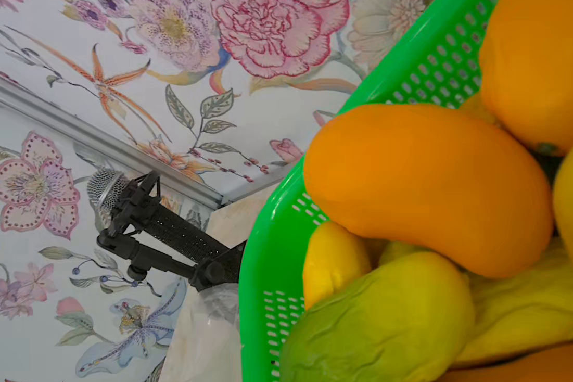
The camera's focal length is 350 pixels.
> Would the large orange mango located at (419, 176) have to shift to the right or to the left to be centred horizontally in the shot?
Left
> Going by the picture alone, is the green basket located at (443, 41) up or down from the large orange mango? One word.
Up
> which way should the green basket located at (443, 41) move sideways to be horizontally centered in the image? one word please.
Left
